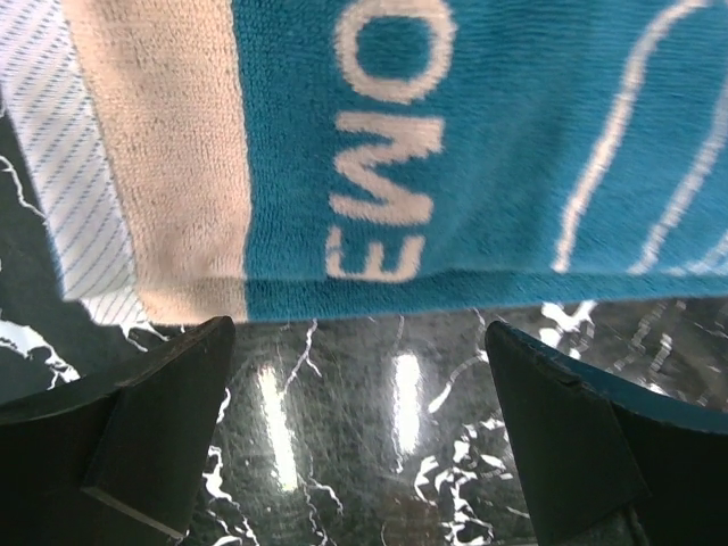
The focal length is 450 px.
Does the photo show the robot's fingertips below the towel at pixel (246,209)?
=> yes
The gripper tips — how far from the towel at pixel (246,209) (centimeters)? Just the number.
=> 5.5
